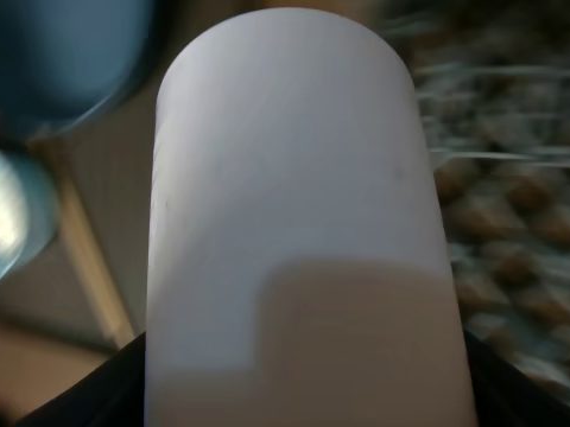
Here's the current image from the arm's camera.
<question>How far is the spot at pixel [204, 157] from me, looking through this camera? Measure in centimetres.</question>
<answer>8.0cm</answer>
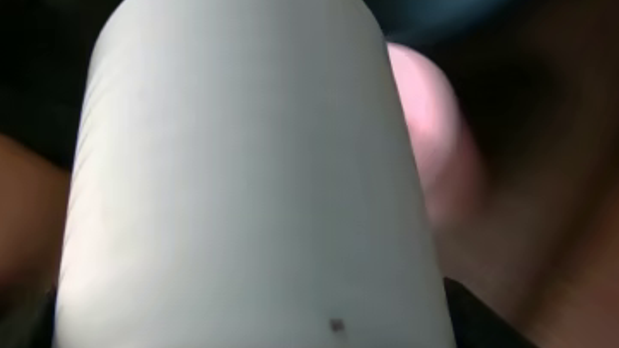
<question>How far is the spot at pixel [228, 198] from me, looking through this camera? Measure in centimetres.</question>
<answer>7.5cm</answer>
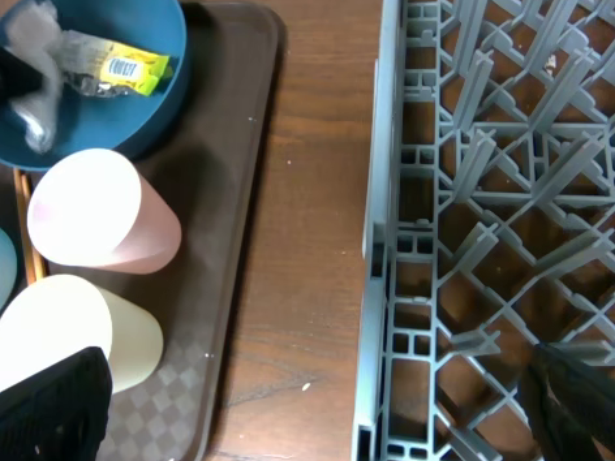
<question>How far is the spot at pixel [588, 197] from me, looking through this camera? Measure in centimetres.</question>
<answer>27.9cm</answer>
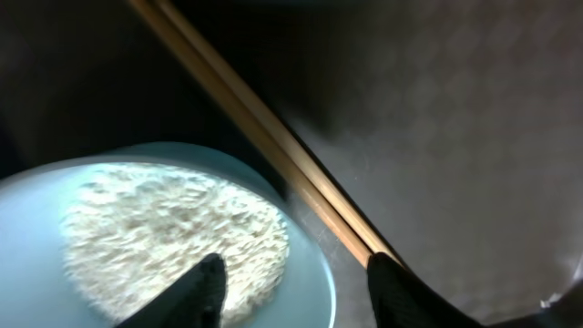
<question>How far is the spot at pixel [352, 289] from me, looking through this camera? Measure in centimetres.</question>
<answer>16.5cm</answer>
